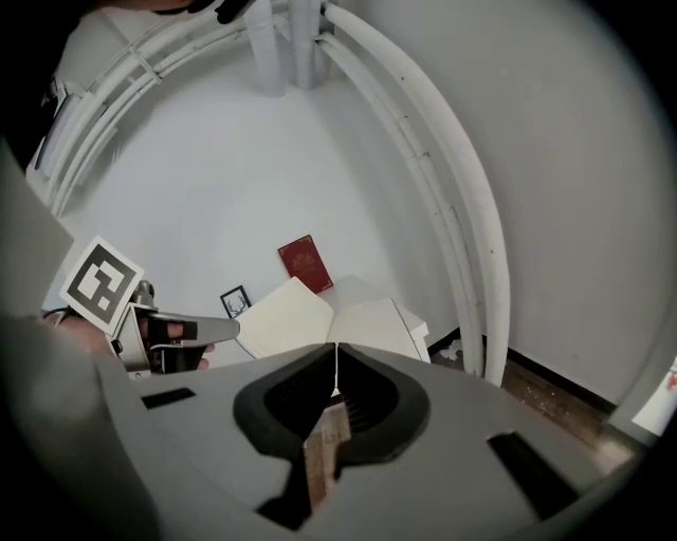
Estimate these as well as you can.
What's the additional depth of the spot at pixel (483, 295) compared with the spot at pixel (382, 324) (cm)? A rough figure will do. about 19 centimeters
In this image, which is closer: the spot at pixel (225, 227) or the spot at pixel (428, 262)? the spot at pixel (225, 227)
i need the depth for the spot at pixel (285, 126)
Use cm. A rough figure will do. about 71 centimeters
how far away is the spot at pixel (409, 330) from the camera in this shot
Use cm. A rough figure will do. about 22 centimeters
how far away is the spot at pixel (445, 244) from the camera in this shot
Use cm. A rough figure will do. about 53 centimeters
